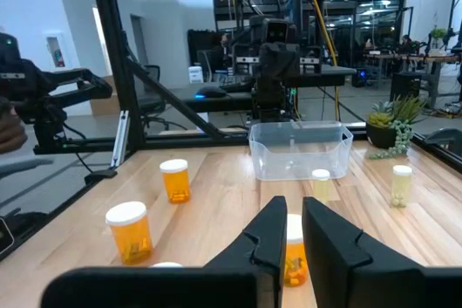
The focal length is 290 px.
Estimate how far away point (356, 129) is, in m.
0.773
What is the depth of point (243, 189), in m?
0.518
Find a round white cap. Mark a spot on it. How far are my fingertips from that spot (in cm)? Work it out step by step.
Where the fingertips would meet: pixel (297, 208), depth ≈ 10.9 cm
Round white cap: pixel (173, 166), depth ≈ 46.8 cm
Forward = object depth − fingertip depth = 46.8 − 10.9 = 35.9 cm
Right of the fingertips ≈ -16.9 cm
Down from the fingertips ≈ -0.8 cm
Distance = √(forward² + right² + down²) = √(35.9² + (-16.9)² + (-0.8)²) = 39.7 cm
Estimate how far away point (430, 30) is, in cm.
401.2
